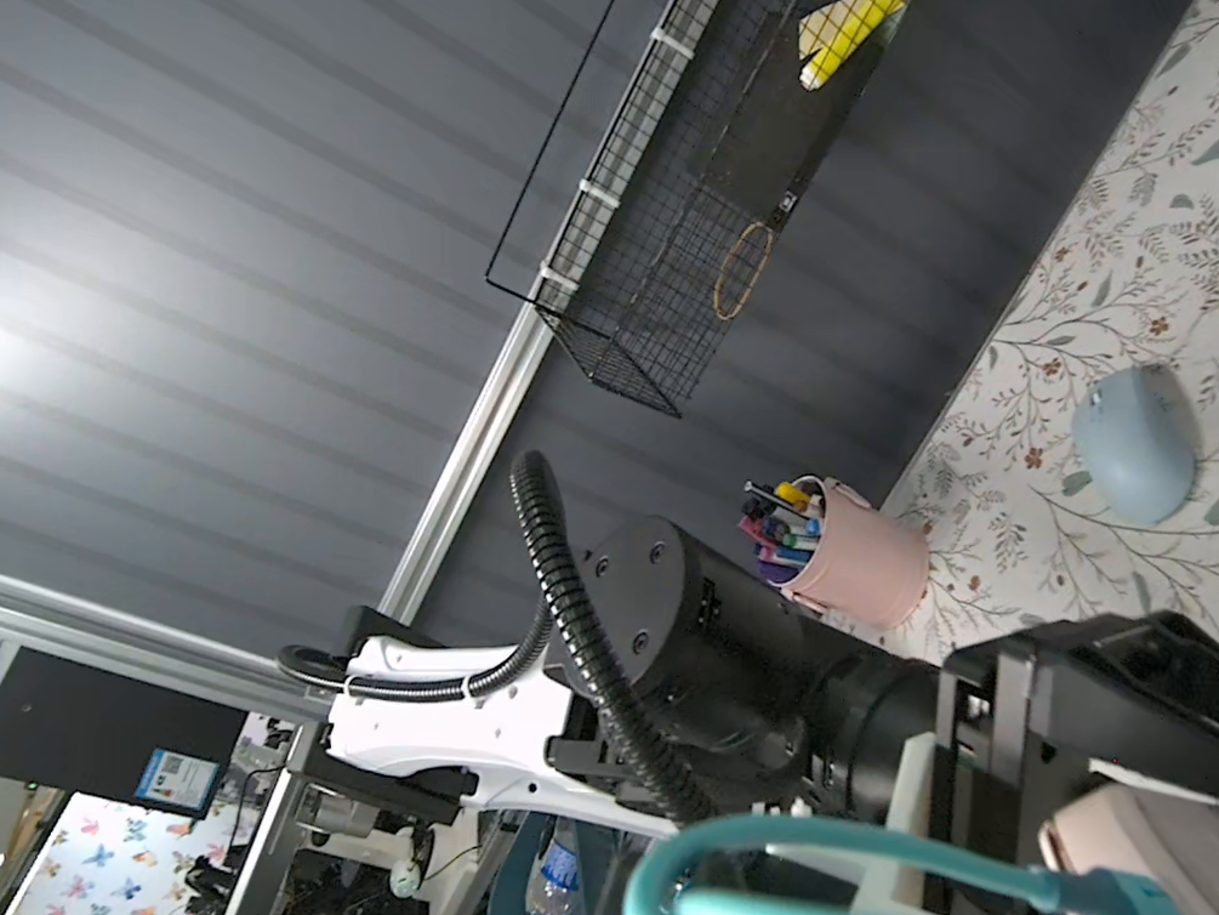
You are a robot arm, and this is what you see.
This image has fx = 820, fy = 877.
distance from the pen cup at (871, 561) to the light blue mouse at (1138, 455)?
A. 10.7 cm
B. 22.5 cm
B
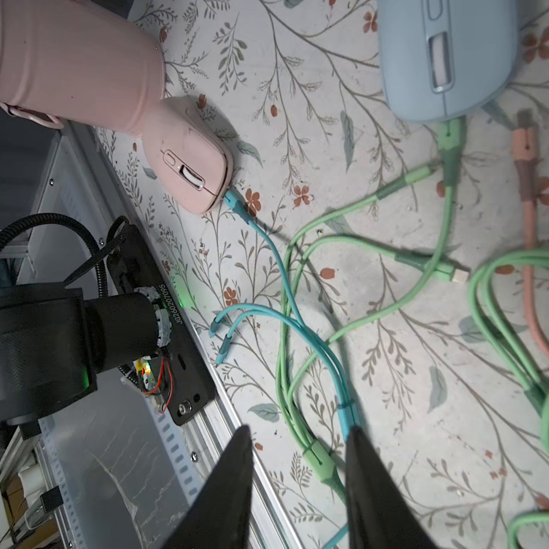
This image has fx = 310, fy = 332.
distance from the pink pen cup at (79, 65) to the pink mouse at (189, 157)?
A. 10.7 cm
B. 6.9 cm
A
